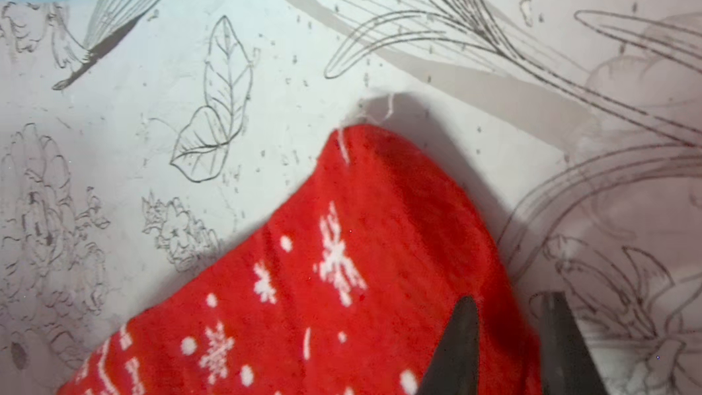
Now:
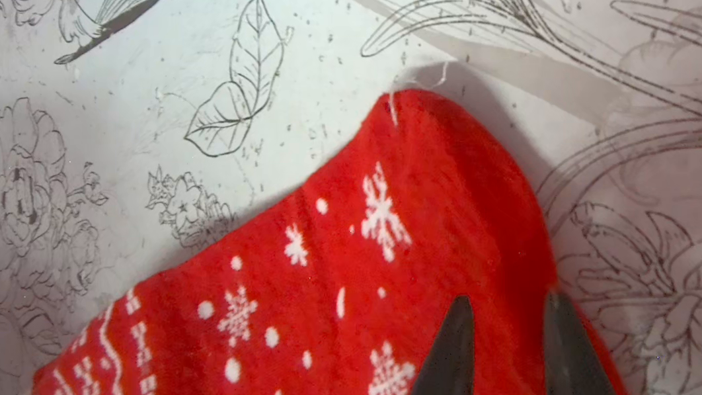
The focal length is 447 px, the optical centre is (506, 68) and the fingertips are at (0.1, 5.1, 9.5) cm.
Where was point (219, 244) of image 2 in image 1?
[195, 281]
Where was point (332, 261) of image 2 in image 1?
[298, 300]
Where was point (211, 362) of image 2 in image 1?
out of view
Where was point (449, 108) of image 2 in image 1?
[396, 145]
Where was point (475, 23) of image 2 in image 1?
[435, 40]
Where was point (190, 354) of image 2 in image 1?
[175, 391]
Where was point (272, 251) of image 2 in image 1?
[243, 289]
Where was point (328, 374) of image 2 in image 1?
out of view
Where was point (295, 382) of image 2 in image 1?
out of view
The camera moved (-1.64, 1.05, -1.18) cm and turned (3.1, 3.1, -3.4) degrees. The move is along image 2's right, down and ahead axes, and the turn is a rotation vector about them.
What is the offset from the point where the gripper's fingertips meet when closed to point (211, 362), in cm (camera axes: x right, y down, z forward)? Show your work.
In image 1: out of view, so can't triangulate
Depth by eye ≈ 14.5 cm
Right of the camera ≈ -9.6 cm
Down from the camera ≈ 8.9 cm
Offset = (right, down, depth) - fingertips = (-9.6, 8.9, 14.5) - (0.1, 5.1, 9.5) = (-9.7, 3.8, 5.0) cm
Is that point where the fingertips would close? no
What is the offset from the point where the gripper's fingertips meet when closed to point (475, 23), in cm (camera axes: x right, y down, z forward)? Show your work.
In image 1: (435, 40)
Lens distortion: small
Without the rotation = (435, 40) rotated by (-3.1, -3.1, 3.4) degrees = (411, 59)
Disparity in x = 411 - 475 = -64 px
Pixels from centre = 411 - 506 = -95 px
Depth = (focal length * move right - pixels from centre * move ahead) / disparity = (447 * (-1.64) - (-95) * (-1.18)) / (-64) = (-733.08 - 112.1) / (-64) = -845.18 / (-64) = 13.2 cm
Right of the camera = (x - centre x) * depth / focal length = (475 - 506) * 13.2 / 447 = -0.9 cm
Down from the camera = (y - centre y) * depth / focal length = (23 - 68) * 13.2 / 447 = -1.3 cm
Offset = (right, down, depth) - fingertips = (-0.9, -1.3, 13.2) - (0.1, 5.1, 9.5) = (-1.0, -6.4, 3.7) cm
Is that point where the fingertips would close? no
